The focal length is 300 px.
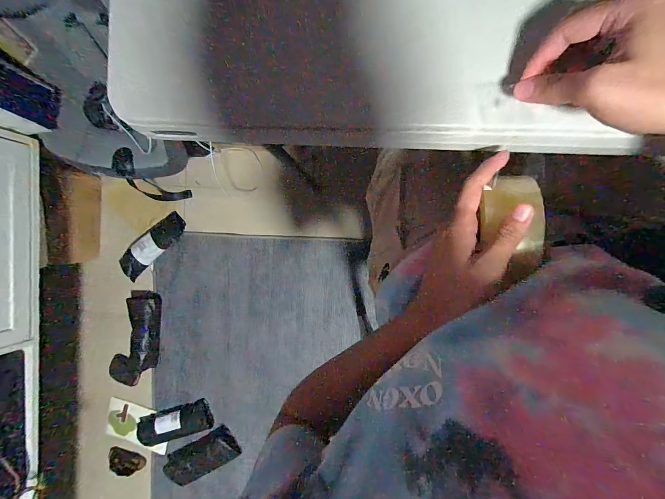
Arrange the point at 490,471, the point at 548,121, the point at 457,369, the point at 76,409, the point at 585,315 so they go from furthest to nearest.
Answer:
the point at 76,409
the point at 548,121
the point at 585,315
the point at 457,369
the point at 490,471

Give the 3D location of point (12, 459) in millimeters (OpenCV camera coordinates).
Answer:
(-892, 584, 841)

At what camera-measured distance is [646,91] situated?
0.621ft

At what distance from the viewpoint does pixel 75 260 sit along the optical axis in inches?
43.28

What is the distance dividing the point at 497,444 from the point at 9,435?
1246 millimetres

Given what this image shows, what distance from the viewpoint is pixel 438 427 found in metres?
0.183

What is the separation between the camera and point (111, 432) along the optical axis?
124.0 cm

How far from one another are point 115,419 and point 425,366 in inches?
59.84

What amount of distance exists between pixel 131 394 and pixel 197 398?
1.020 ft

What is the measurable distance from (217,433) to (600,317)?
1.246 metres

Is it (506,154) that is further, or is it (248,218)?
(248,218)

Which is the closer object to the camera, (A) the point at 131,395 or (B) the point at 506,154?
(B) the point at 506,154

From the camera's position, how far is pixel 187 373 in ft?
3.715

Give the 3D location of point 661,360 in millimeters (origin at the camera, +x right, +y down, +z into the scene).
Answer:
(201, 68, 185)

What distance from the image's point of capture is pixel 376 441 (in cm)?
19.1

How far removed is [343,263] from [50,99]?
3.323 ft

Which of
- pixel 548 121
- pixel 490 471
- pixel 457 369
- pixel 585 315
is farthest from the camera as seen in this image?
pixel 548 121

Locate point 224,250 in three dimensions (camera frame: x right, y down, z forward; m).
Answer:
(-0.400, 0.002, 1.111)

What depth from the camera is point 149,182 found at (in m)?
1.058

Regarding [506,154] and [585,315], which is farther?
[506,154]

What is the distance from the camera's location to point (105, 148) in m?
1.079

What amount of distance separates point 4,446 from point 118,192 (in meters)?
0.854

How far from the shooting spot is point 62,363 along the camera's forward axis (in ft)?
3.415
